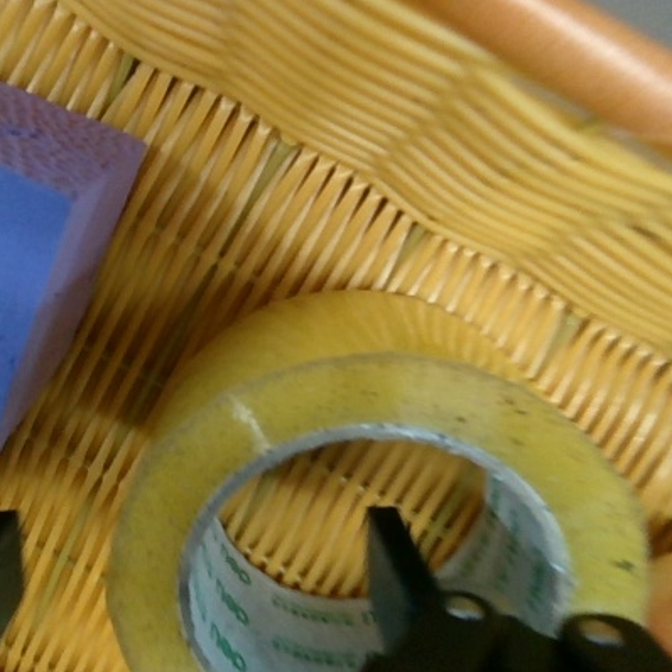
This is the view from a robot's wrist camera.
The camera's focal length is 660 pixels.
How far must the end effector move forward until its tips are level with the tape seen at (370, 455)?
0.5 inches.

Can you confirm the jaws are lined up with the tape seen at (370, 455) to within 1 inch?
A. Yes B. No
B

